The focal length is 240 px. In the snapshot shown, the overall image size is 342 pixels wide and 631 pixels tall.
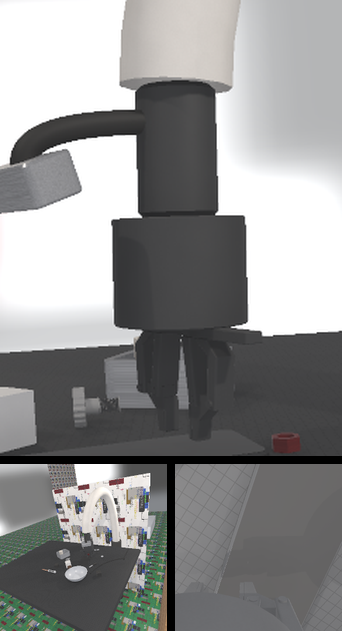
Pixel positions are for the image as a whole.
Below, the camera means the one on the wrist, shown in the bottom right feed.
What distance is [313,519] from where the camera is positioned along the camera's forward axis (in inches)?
5.89

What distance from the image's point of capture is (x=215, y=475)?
0.143 meters

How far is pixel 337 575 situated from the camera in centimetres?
17.4

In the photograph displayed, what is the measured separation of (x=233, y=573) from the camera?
0.158m

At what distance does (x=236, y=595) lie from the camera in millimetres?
165

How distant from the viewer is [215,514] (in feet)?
0.498

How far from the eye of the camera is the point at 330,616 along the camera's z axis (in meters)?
0.186

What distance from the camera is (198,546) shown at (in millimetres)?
159

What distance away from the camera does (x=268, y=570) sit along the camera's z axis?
16.0 cm
